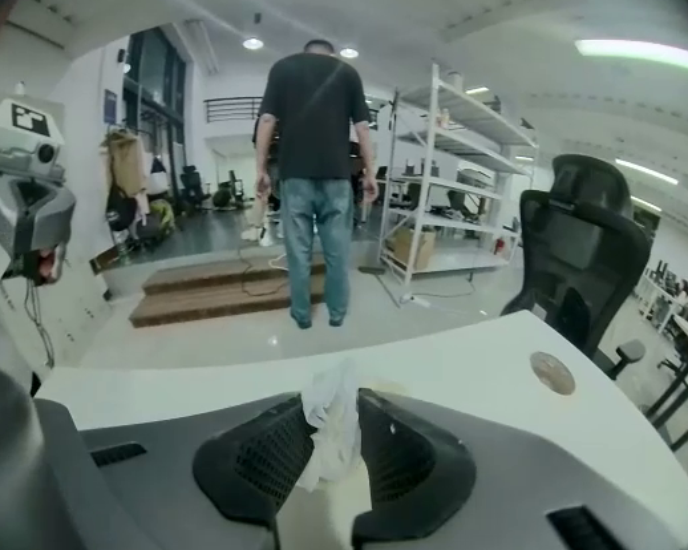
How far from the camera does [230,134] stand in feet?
11.940

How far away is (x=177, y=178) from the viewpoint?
3.223m

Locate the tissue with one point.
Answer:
(331, 436)

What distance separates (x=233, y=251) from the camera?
195.9 centimetres

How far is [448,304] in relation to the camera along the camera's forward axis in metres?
1.745

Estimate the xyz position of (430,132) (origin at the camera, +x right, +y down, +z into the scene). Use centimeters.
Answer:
(70.5, -116.8, 140.6)

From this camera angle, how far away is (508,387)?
0.126m

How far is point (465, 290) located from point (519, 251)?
259.7 centimetres

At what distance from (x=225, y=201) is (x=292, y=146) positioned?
12.399ft

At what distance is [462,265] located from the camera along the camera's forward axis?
87.91 inches

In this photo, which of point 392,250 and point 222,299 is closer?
point 222,299

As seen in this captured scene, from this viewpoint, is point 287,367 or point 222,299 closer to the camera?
point 287,367

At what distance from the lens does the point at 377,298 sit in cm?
175.3

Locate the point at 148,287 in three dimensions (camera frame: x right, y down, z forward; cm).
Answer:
(-175.5, 7.2, 135.8)

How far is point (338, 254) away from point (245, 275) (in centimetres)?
97.8

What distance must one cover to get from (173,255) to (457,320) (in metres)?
2.957

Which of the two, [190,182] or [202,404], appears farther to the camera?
[190,182]

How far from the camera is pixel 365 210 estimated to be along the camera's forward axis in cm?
336.5
